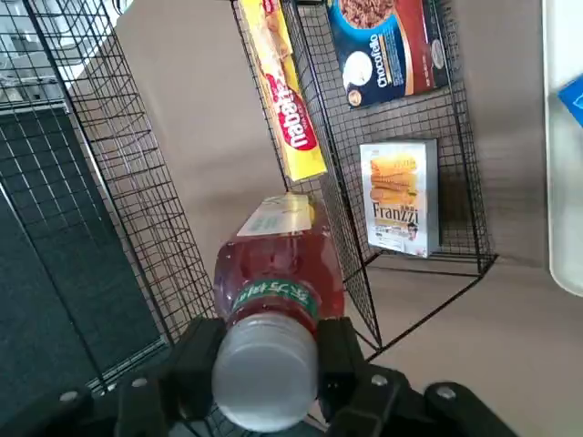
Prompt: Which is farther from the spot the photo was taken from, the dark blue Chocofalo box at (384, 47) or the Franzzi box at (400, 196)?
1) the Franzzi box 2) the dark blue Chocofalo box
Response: 1

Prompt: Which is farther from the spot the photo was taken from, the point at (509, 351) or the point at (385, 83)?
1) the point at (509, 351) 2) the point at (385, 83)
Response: 1

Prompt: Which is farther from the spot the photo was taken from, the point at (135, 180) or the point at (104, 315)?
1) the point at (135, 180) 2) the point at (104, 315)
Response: 2

